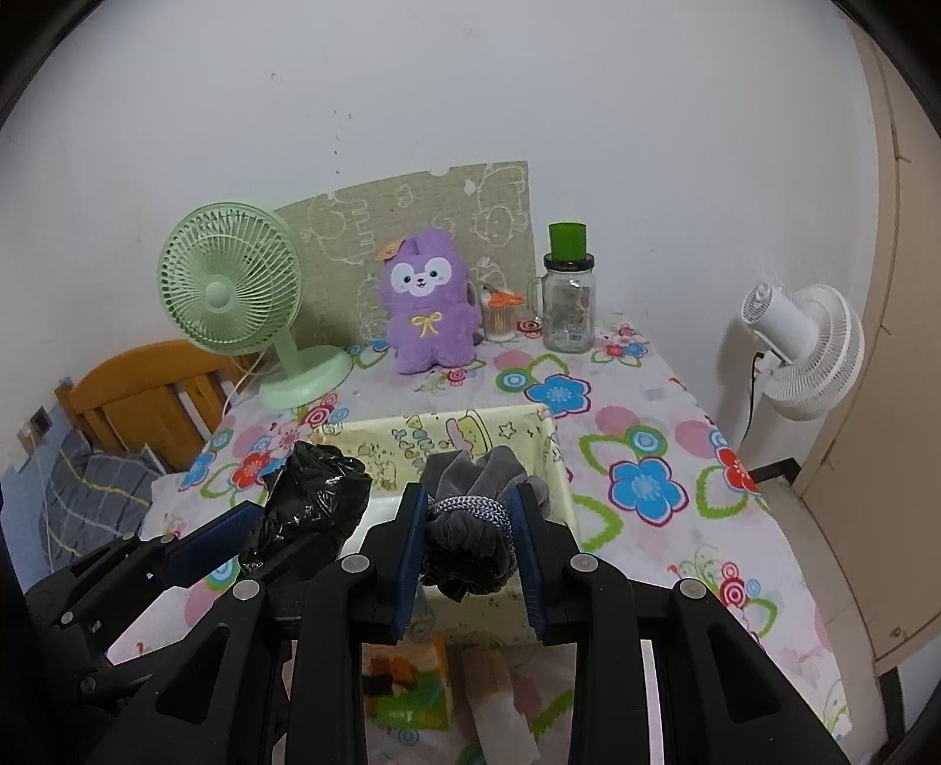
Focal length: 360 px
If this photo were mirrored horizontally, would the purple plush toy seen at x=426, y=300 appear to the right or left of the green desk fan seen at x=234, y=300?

left

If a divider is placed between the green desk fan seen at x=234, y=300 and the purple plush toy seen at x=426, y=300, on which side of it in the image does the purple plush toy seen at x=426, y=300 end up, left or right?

right

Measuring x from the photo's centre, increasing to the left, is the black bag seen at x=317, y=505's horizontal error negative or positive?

positive

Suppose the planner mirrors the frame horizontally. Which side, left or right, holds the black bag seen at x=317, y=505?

right

